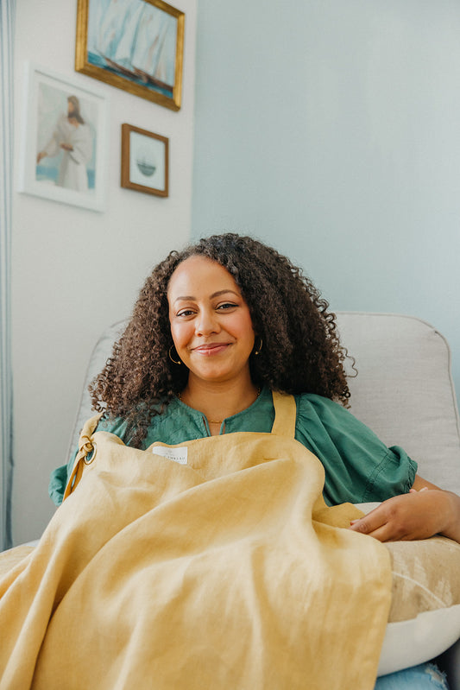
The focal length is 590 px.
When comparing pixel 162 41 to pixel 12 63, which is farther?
pixel 162 41

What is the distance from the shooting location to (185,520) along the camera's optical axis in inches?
30.1

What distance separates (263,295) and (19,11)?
3.83ft

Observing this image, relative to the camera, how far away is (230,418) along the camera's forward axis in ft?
3.72

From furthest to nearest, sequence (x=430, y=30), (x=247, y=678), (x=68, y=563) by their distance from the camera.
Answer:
(x=430, y=30)
(x=68, y=563)
(x=247, y=678)

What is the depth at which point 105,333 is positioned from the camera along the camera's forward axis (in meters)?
1.56

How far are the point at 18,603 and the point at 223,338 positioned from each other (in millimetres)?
584

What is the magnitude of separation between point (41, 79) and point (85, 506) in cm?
138

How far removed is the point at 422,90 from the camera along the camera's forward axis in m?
1.55

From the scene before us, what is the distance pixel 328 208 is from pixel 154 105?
769mm

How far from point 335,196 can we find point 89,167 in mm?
766

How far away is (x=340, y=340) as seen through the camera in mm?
1394

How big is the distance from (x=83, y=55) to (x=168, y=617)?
1698 mm

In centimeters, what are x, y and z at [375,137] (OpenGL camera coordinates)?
(41, 58, -165)

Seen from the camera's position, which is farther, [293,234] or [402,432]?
[293,234]

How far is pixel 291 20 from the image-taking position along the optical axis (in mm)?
1838

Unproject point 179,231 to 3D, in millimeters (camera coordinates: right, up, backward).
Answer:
(-187, 419, -2168)

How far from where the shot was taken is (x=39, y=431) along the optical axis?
1.74 meters

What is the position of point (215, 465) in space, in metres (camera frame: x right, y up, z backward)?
(-0.02, -0.20, -0.98)

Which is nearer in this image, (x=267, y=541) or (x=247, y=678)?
(x=247, y=678)

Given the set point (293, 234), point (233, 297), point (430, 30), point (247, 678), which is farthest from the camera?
point (293, 234)

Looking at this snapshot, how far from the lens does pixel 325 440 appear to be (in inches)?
43.0

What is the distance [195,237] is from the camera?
218cm
